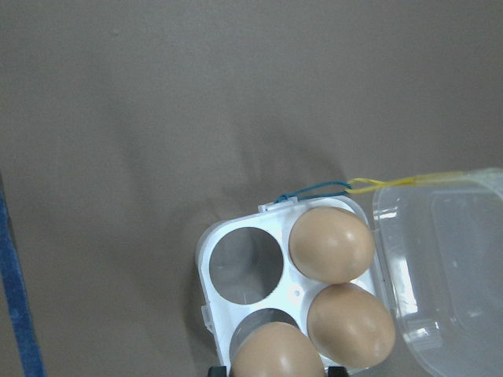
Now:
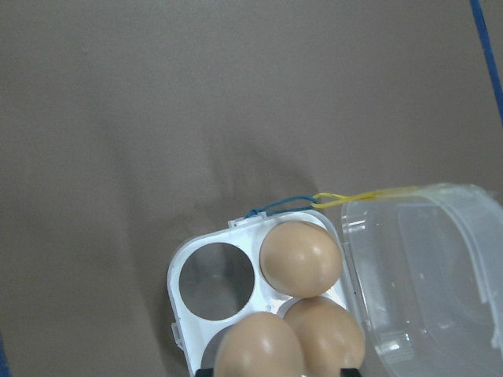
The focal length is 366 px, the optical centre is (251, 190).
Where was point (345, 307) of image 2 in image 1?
[374, 294]
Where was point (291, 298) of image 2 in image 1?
[320, 283]
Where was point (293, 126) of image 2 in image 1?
[322, 112]
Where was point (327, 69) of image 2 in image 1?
[357, 53]
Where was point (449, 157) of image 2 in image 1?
[478, 146]
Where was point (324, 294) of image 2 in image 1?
[354, 280]
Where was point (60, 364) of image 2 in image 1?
[90, 343]
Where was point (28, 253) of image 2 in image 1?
[60, 233]
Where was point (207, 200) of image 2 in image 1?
[235, 185]
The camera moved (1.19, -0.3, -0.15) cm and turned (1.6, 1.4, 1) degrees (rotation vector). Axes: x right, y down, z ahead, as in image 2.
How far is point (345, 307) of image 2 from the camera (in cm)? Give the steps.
Same point in image 1: (374, 294)
Lens distortion: small
Corrected for the turn = (374, 294) rotated by (-1.6, -1.4, -1) degrees = (367, 302)
Parallax in x = 367 - 345 = 22 px
Pixels from centre = 367 - 251 = 116 px
Depth = (focal length · move right - pixels from centre · move ahead) / parallax = (366 · 1.19 - 116 · (-0.15)) / 22 = (435.54 - (-17.4)) / 22 = 452.94 / 22 = 20.6 cm
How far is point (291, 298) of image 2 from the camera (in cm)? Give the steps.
Same point in image 1: (320, 283)
Lens distortion: small
Corrected for the turn = (320, 283) rotated by (-1.6, -1.4, -1) degrees = (313, 292)
Parallax in x = 313 - 291 = 22 px
Pixels from centre = 313 - 251 = 62 px
Depth = (focal length · move right - pixels from centre · move ahead) / parallax = (366 · 1.19 - 62 · (-0.15)) / 22 = (435.54 - (-9.3)) / 22 = 444.84 / 22 = 20.2 cm
